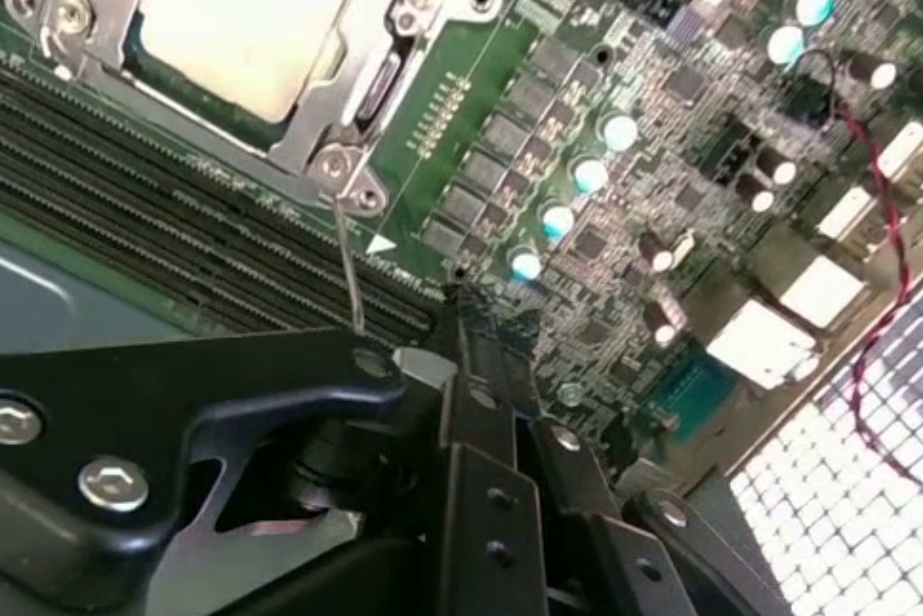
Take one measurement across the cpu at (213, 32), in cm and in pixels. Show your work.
True size ≈ 4.5 cm
Edge pixels: (140, 32), (330, 32)
Apparent size = 330 − 140 = 190 px
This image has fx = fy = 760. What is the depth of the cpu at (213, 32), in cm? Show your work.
Depth = focal length × true size ÷ apparent size = 760 × 4.5 ÷ 190 = 18.0 cm
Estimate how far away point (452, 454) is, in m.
0.097
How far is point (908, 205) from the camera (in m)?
0.184
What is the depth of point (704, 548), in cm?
11.1
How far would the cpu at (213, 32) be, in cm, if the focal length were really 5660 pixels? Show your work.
Depth = focal length × true size ÷ apparent size = 5660 × 4.5 ÷ 190 = 134.1 cm
